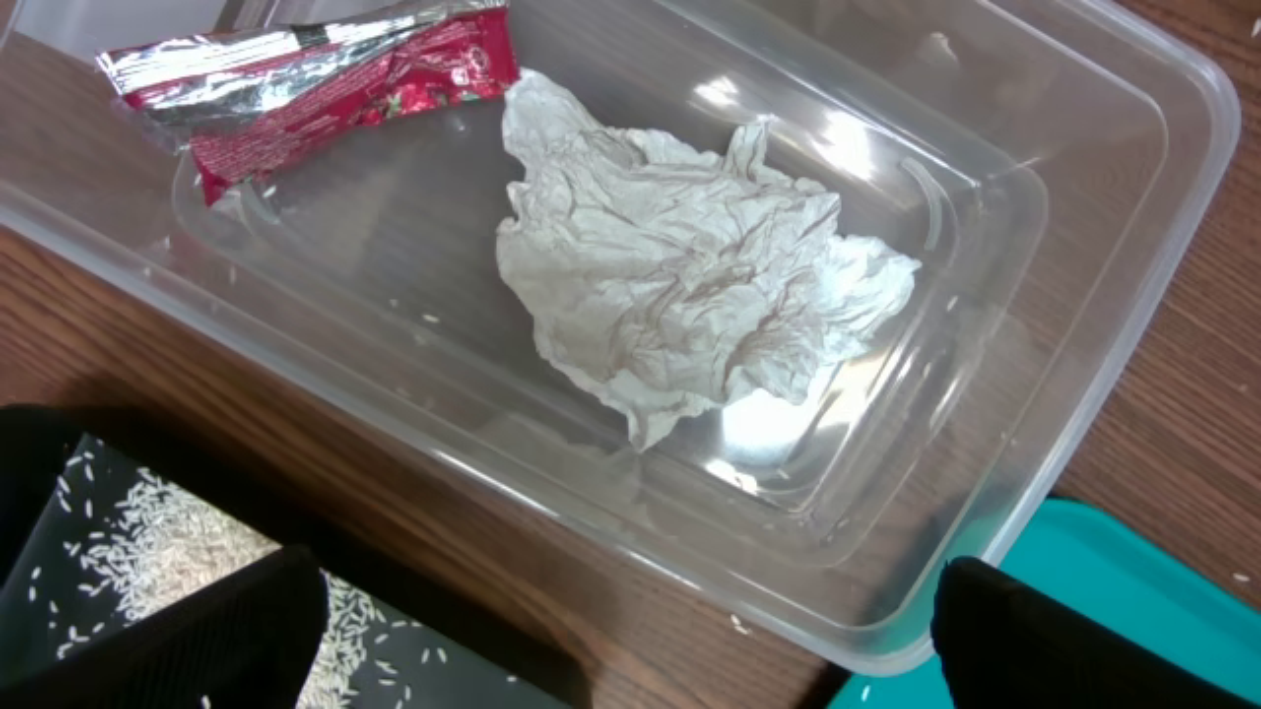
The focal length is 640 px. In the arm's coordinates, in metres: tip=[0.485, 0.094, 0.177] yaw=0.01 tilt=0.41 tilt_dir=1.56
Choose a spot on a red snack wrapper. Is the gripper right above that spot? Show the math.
Red snack wrapper: pixel (261, 91)
Where the gripper would land: (626, 422)
Gap right in the image ≈ -0.126 m
Gap up in the image ≈ 0.117 m
Image right, in the arm's axes = (cos(yaw), sin(yaw)) = (cos(0.01), sin(0.01)) = (1.000, 0.010)
Image up, in the arm's axes = (-sin(yaw), cos(yaw)) = (-0.010, 1.000)
Move = gap right · image right + gap up · image up = -0.126 · (1.000, 0.010) + 0.117 · (-0.010, 1.000) = (-0.127, 0.116) m
Goal = tip + move = (0.485, 0.094) + (-0.127, 0.116) = (0.358, 0.210) m
Distance to move = √((-0.127)² + 0.116²) = 0.172 m
Lined up (within 0.02 m)? 0.172 ≥ 0.02, so no
